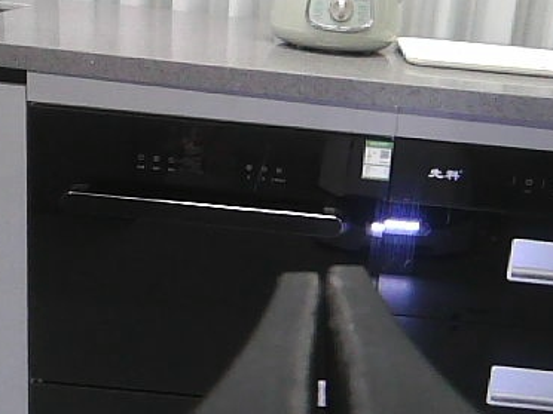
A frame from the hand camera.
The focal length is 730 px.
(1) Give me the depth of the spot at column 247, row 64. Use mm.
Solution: approx. 1171 mm
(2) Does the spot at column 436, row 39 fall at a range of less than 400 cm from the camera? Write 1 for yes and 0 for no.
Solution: 1
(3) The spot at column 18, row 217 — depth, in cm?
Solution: approx. 125.0 cm
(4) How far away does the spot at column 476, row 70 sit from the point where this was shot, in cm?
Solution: approx. 127.9 cm
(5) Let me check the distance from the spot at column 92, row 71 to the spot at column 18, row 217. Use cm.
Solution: approx. 27.9 cm
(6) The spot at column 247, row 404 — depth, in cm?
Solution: approx. 8.1 cm
